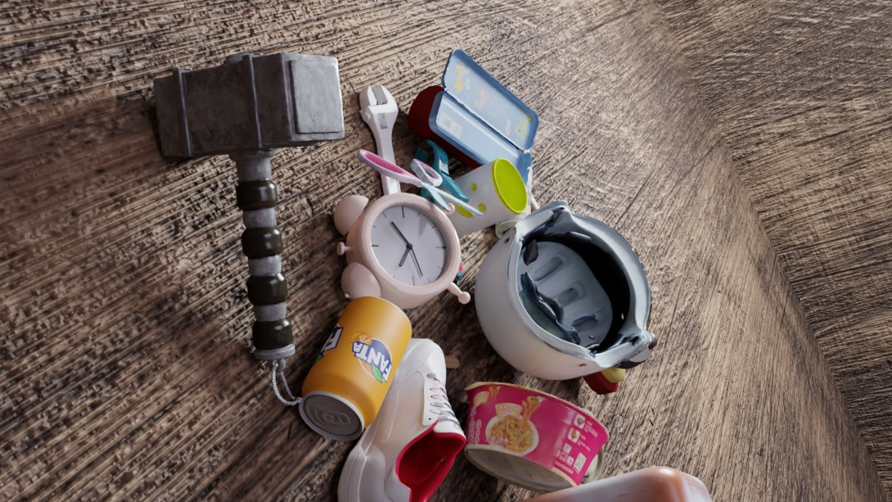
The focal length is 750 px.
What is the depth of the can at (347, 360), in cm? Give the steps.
Edges: (387, 300), (320, 434)
Physical size parallel to the image plane ~ 15.4 cm
Size in the image = sqrt((387 - 320)**2 + (434 - 300)**2) = 150 px
Distance from the camera = focal length * physical size / size in the image = 750 * 15.4 / 150 = 77.0 cm
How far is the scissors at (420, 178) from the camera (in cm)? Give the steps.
Edges: (362, 149), (474, 215)
Physical size parallel to the image plane ~ 16.5 cm
Size in the image = sqrt((474 - 362)**2 + (215 - 149)**2) = 130 px
Distance from the camera = focal length * physical size / size in the image = 750 * 16.5 / 130 = 95.2 cm
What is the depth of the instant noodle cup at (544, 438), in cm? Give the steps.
Edges: (464, 391), (608, 437)
Physical size parallel to the image plane ~ 18.2 cm
Size in the image = sqrt((608 - 464)**2 + (437 - 391)**2) = 151 px
Distance from the camera = focal length * physical size / size in the image = 750 * 18.2 / 151 = 90.4 cm
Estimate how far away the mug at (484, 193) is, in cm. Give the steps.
Edges: (447, 214), (526, 187)
Physical size parallel to the image plane ~ 11.7 cm
Size in the image = sqrt((526 - 447)**2 + (214 - 187)**2) = 83 px
Distance from the camera = focal length * physical size / size in the image = 750 * 11.7 / 83 = 105.7 cm
